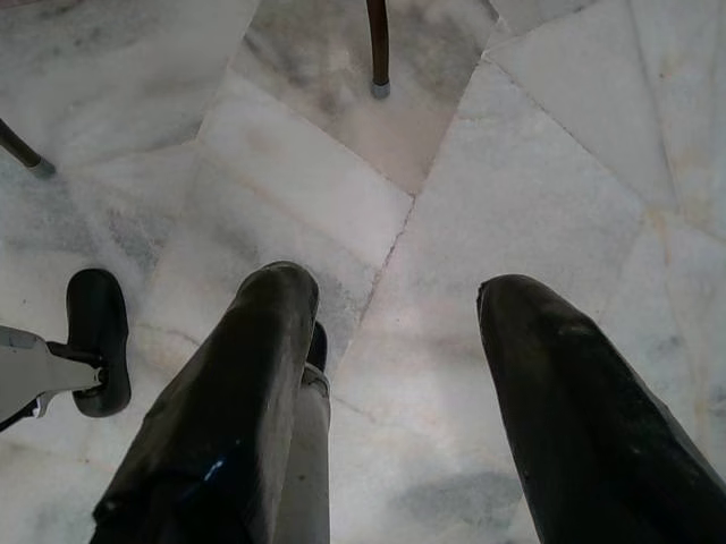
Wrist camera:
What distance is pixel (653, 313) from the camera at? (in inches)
Approximately 27.5 in.
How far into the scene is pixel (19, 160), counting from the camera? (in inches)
Approximately 22.9 in.
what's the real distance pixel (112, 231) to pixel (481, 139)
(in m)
Approximately 0.542 m.
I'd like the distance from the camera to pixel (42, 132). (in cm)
Approximately 62.8 cm.
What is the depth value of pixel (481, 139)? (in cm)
Approximately 67.2 cm.
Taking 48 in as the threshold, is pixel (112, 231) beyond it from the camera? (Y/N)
N.
